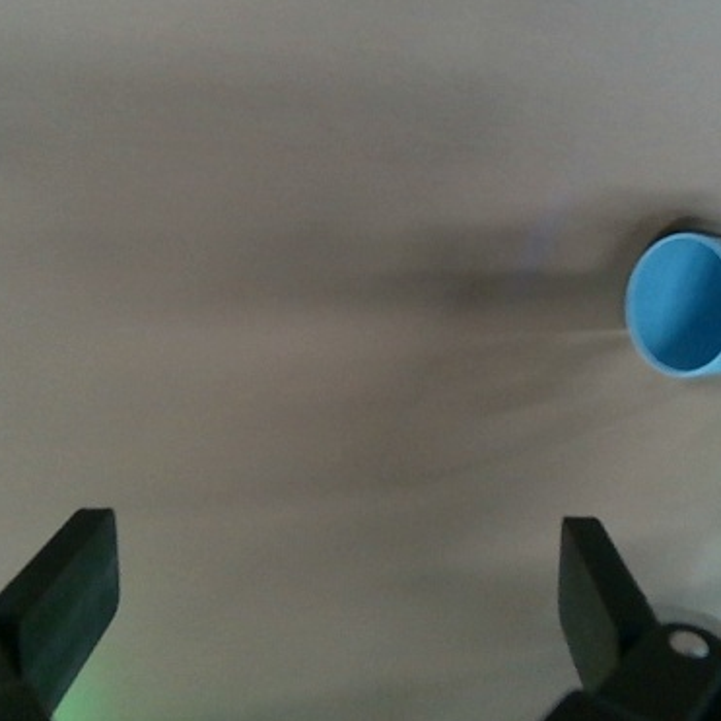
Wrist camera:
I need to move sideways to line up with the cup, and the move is 194 millimetres right.
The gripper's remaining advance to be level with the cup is 258 millimetres.
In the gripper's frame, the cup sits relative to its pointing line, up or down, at 22 millimetres up.
